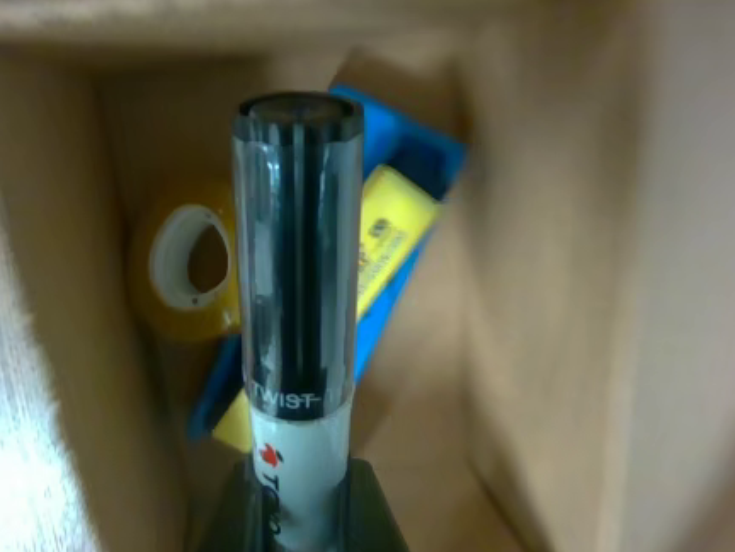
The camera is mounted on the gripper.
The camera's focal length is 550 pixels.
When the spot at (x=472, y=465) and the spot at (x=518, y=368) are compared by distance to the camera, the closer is the spot at (x=518, y=368).
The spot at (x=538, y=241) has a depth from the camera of 17.2 centimeters.
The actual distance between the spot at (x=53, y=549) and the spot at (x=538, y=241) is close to 24.5 centimeters.
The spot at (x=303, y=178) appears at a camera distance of 6.3 centimeters.
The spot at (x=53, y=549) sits 23.5 centimeters from the camera.
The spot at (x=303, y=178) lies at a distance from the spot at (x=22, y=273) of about 7.9 centimeters.
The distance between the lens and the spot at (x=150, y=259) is 18.4 centimeters.
